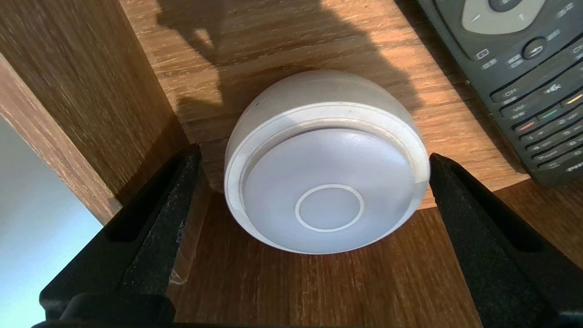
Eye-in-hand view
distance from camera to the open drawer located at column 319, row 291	6 inches
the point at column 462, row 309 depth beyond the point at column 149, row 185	2 inches
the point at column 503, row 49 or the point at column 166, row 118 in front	the point at column 503, row 49
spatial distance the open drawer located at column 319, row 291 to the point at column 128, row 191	4 inches
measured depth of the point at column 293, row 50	5 inches
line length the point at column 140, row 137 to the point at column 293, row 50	3 inches
